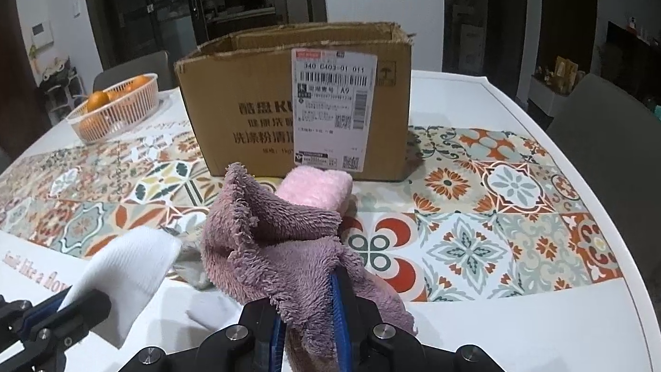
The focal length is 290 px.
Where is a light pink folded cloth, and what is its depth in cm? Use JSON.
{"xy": [317, 189], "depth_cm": 22.8}
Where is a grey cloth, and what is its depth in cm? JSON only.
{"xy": [194, 270], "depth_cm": 22.5}
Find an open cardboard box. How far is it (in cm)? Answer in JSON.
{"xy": [299, 99], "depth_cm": 25.9}
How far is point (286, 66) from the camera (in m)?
0.24
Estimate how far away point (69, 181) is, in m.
0.41
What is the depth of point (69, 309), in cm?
9.9
